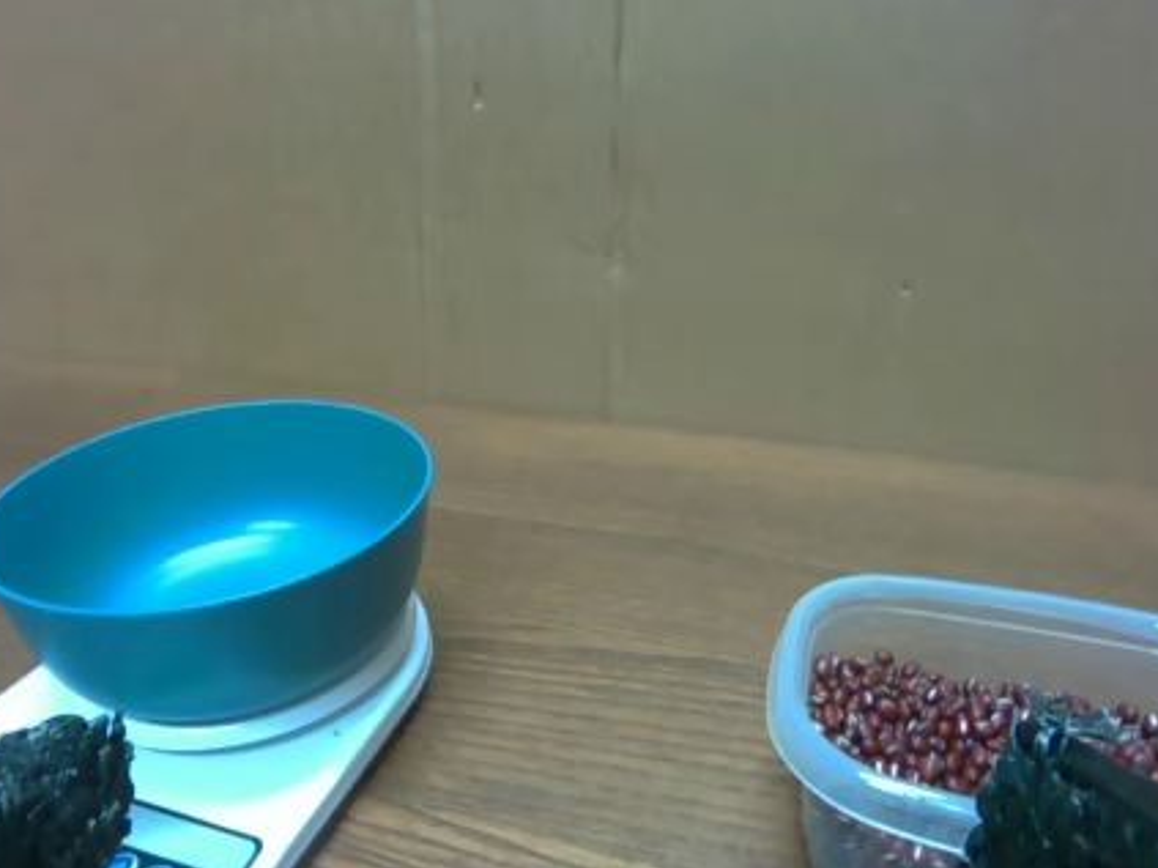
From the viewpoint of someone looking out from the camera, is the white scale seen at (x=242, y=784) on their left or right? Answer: left
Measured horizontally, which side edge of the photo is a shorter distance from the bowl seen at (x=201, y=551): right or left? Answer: left
